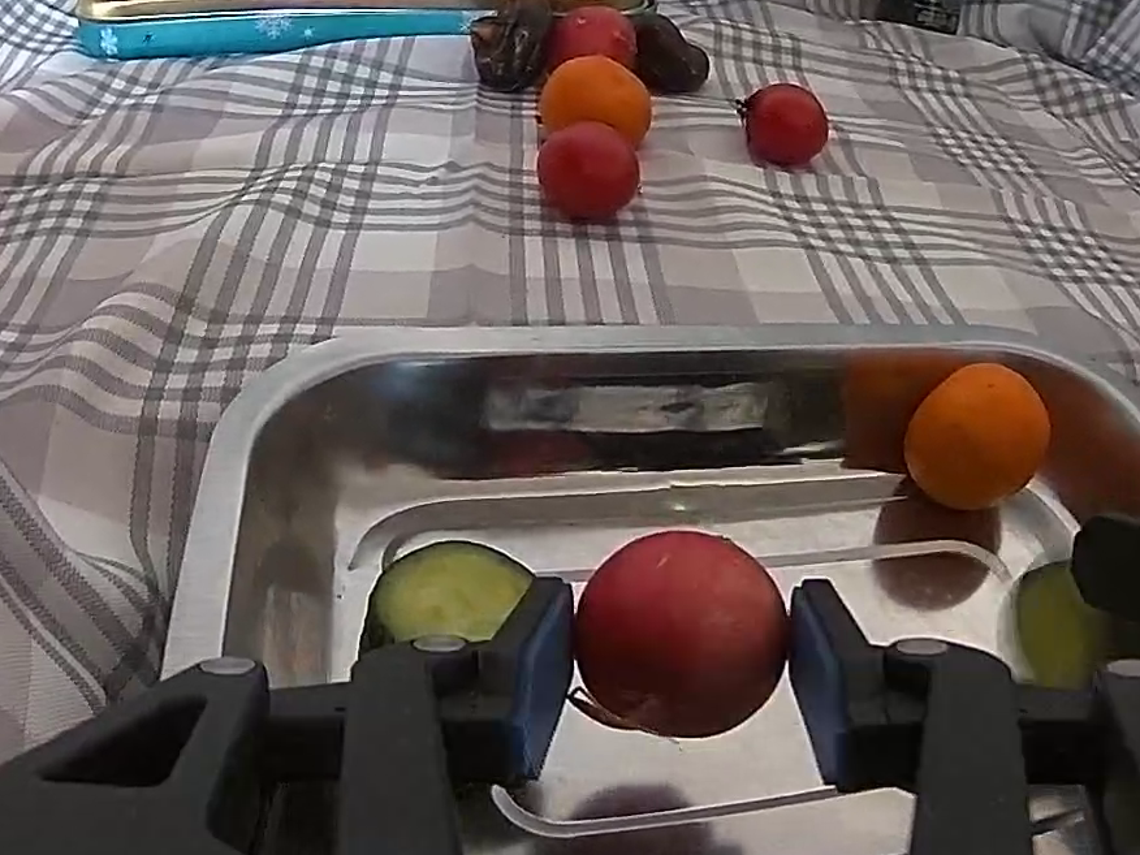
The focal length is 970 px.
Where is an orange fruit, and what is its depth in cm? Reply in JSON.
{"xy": [596, 100], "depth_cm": 35.7}
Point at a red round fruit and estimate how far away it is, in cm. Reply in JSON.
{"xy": [681, 627], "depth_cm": 13.8}
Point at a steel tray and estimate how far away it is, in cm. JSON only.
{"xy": [251, 465], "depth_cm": 19.8}
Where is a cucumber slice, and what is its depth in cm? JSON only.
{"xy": [447, 595], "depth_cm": 16.7}
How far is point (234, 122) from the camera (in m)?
0.351
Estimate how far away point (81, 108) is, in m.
0.340
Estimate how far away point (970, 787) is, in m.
0.073
